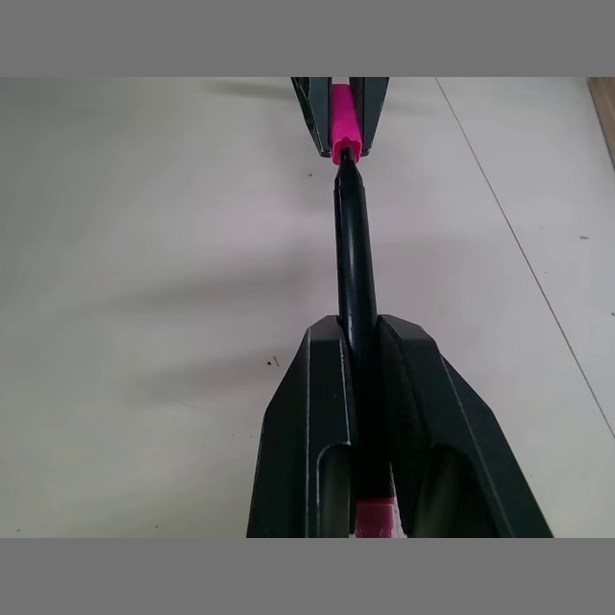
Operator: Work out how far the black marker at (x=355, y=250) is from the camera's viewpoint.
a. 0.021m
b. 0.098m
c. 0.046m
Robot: b. 0.098m
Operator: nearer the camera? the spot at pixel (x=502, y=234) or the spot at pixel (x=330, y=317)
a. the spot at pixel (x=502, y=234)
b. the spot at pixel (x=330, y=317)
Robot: b. the spot at pixel (x=330, y=317)
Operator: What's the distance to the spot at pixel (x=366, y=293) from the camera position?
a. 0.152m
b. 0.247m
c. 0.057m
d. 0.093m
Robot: d. 0.093m
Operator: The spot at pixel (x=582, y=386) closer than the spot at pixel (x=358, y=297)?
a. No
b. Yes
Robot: a. No
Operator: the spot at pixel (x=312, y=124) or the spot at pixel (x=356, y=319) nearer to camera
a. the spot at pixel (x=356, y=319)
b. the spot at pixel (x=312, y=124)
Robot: a. the spot at pixel (x=356, y=319)
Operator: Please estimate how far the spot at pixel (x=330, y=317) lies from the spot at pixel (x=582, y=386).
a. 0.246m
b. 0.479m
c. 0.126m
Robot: a. 0.246m
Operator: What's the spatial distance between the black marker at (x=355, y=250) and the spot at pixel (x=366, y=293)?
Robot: 0.013m
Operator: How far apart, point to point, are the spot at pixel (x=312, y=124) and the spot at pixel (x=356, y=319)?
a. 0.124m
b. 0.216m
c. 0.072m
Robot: c. 0.072m
